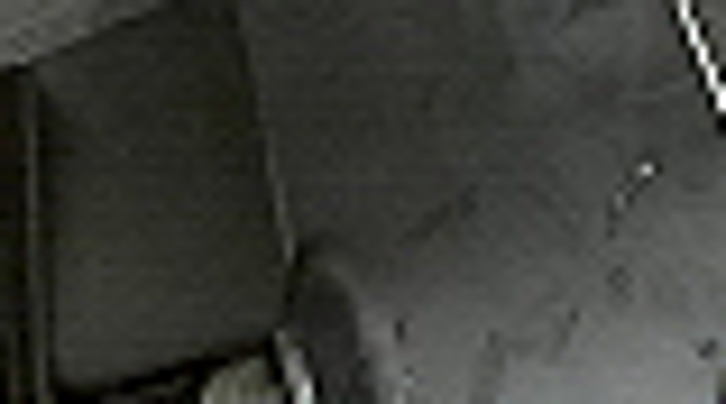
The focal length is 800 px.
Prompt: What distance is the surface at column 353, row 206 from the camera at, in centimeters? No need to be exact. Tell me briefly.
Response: I'd estimate 43 cm.

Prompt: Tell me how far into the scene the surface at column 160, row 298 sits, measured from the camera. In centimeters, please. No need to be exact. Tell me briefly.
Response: Around 49 cm.

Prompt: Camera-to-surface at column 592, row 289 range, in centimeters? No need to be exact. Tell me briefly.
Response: 38 cm or so.

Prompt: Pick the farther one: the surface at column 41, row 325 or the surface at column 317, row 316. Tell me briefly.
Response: Looks like the surface at column 41, row 325.

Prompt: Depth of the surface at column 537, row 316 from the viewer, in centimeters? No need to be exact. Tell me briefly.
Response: I'd estimate 39 cm.

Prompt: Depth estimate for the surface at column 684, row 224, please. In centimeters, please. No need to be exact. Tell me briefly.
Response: Close to 37 cm.

